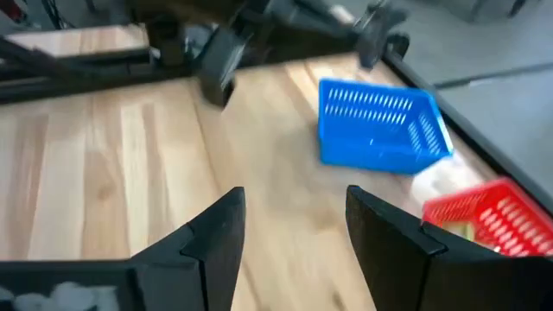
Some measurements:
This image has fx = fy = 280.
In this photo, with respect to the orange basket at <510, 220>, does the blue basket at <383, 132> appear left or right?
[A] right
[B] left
B

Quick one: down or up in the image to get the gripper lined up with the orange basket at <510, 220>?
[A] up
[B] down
B

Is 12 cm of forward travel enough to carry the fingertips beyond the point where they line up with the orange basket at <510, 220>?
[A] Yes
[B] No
B

